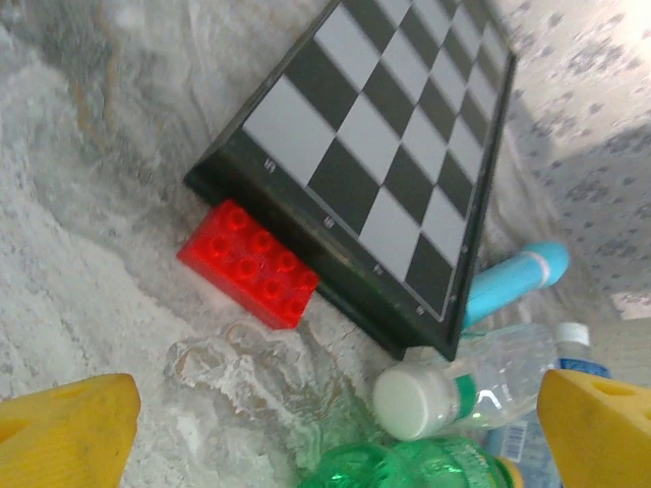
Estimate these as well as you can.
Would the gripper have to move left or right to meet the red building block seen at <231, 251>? left
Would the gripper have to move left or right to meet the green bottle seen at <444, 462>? right
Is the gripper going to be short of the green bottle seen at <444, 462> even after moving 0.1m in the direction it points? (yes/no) No.
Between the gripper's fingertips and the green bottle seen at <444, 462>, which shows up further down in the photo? The green bottle seen at <444, 462>.
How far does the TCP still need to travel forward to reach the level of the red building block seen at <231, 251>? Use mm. 90
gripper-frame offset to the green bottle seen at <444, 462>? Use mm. right: 56, down: 116, forward: 67
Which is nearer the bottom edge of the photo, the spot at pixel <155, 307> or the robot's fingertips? The robot's fingertips.
